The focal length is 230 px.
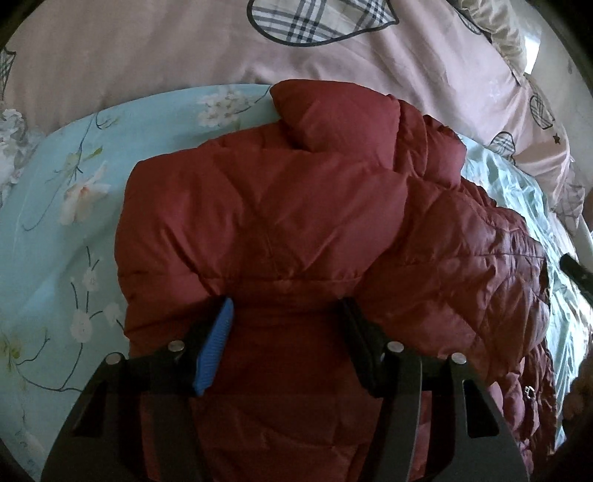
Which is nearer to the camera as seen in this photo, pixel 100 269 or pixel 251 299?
pixel 251 299

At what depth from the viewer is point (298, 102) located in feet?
0.58

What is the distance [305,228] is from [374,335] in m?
0.06

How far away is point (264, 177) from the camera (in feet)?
0.35

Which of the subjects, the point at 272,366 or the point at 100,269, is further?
the point at 100,269

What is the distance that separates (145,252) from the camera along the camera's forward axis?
0.09 meters

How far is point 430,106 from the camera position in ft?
0.95

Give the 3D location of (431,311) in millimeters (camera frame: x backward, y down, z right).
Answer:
(-97, 35, 75)

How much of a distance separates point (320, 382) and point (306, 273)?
1.96 inches

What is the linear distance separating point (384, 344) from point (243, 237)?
0.244 feet

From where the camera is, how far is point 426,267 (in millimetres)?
108

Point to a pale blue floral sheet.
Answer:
(45, 237)

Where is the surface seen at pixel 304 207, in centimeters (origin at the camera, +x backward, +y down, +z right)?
(-10.5, -1.7, 0.8)

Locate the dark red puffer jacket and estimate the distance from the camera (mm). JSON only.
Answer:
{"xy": [282, 223], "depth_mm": 102}

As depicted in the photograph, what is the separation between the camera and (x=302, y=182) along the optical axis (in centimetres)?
10.7

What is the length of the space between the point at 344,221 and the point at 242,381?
0.09 meters

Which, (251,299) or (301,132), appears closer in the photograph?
(251,299)

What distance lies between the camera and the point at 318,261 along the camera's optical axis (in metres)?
0.10

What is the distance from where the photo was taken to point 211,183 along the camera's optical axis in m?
0.10
